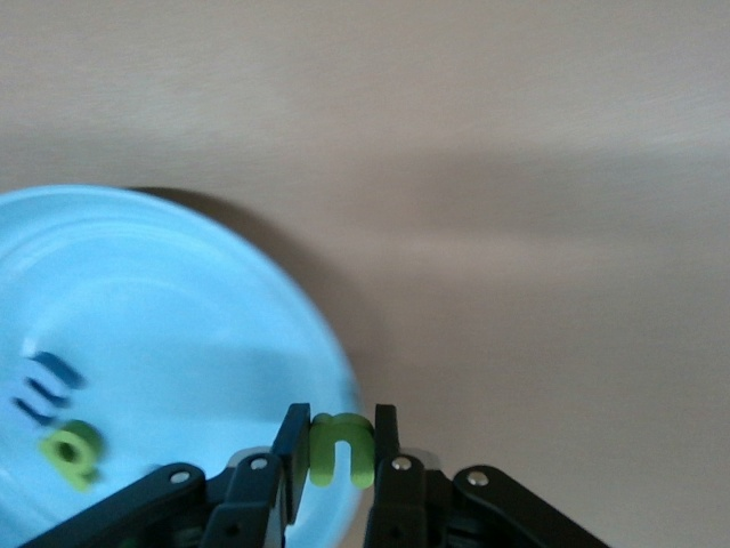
- In this picture, how far from the camera is the small green letter at (324, 449)? Tell me briefly.
- 148mm or so.
- In this picture, how far from the camera is the blue plate at (171, 341)? Tell me briefly.
- 190mm or so.
- In this picture, how far from the camera is the blue letter at (47, 385)? Tell me briefly.
- 190mm or so.
- In this picture, how far from the camera is the point at (445, 501)? Tell me briefly.
- 110mm or so.
- In this picture, how far from the camera is the point at (47, 71)? Tell me briefly.
- 169mm or so.
- In this picture, how far from the camera is the point at (63, 402)? Tell me briefly.
- 199mm or so.
- Distance between the small green letter at (324, 449) and the point at (525, 139) please
Tell me briefly.
- 134mm or so.
- Do you think the point at (663, 496) or the point at (309, 144) is closer to the camera? Answer in a sentence.
- The nearer one is the point at (309, 144).
